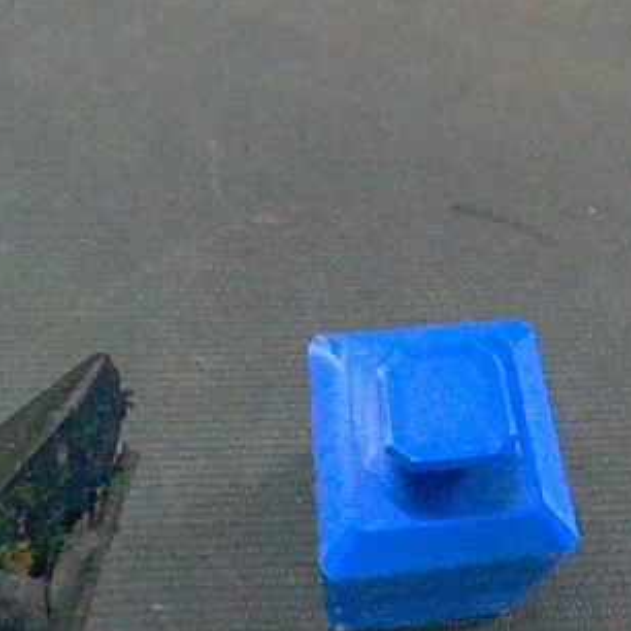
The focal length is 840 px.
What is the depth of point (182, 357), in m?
0.238
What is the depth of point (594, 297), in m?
0.261
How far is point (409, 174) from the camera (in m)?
0.284
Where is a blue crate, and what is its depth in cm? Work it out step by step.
Pixel: (446, 518)
Edges: (316, 485), (561, 463)
Apparent span = sqrt((561 - 316)^2 + (485 - 463)^2) = 246 px
True span: about 4.4 cm
Depth = focal length * true span / apparent span = 840 * 4.4 / 246 = 15.0 cm
